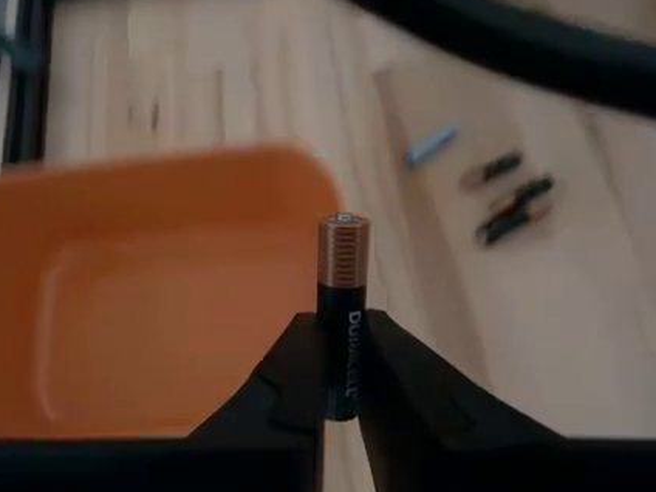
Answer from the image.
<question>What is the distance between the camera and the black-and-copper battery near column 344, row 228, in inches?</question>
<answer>Estimated at 3.7 inches.</answer>
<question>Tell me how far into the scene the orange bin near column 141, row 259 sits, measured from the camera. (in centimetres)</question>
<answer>32.4 centimetres.</answer>
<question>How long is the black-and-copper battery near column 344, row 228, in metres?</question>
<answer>That's around 0.040 metres.</answer>
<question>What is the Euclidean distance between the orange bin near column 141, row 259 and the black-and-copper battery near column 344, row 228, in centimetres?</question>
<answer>Roughly 25.3 centimetres in a straight line.</answer>
